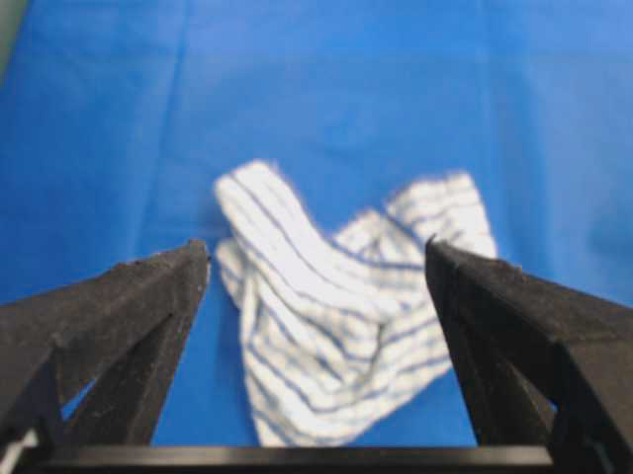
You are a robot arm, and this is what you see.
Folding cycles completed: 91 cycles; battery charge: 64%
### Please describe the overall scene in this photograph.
A crumpled piece of fabric rests near the middle of a blue, creased, sheet-like surface. Two dark gripper fingers extend into view from the lower left and lower right, on either side of the fabric. A dark horizontal bar runs along the bottom edge, and a greenish strip is visible in the upper left corner.

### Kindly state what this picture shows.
The picture shows a crumpled striped cloth on a blue surface, viewed from between two dark gripper fingers.

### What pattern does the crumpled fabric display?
The fabric has light and greyish stripes.

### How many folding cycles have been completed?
91 cycles

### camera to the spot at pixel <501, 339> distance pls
10.9 cm.

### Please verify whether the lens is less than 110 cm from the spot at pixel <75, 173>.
Yes.

